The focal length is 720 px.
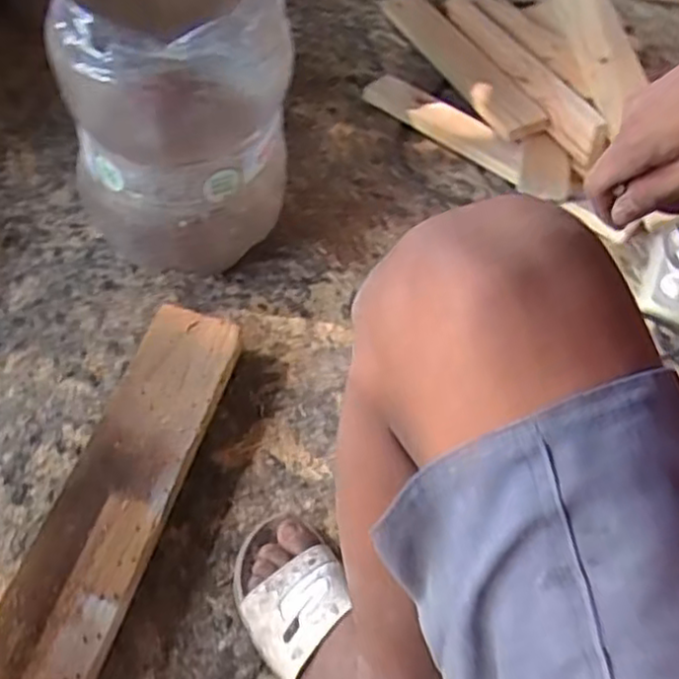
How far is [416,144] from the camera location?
111.3cm

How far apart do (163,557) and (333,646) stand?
7.93 inches

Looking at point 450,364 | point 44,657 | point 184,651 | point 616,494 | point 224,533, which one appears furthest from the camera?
point 224,533

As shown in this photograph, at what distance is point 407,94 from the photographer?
1.185 meters

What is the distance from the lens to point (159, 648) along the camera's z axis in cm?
64.4

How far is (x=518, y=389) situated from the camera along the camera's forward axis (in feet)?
0.917

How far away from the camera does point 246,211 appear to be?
0.853m

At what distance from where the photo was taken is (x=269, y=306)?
89.0 centimetres

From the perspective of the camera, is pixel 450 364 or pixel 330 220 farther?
pixel 330 220

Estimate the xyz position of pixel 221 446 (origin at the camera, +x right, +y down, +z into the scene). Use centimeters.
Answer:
(-12.7, 11.5, 76.5)

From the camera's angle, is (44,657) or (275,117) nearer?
(44,657)

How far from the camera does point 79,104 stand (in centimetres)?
70.3

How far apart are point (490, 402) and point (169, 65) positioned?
511 millimetres

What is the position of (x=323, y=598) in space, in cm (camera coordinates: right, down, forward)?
(-1.4, 22.4, 62.0)

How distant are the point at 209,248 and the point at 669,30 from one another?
1090 mm

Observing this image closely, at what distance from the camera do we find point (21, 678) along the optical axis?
22.34 inches

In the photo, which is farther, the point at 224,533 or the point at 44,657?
the point at 224,533

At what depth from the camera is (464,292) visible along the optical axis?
0.286 meters

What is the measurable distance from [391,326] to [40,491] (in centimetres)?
54.0

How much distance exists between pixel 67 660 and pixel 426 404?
448 millimetres

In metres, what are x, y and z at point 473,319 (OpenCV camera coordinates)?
(0.052, -0.008, 0.284)

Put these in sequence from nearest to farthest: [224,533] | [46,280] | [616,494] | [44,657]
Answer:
[616,494], [44,657], [224,533], [46,280]

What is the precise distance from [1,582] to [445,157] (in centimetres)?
82.8
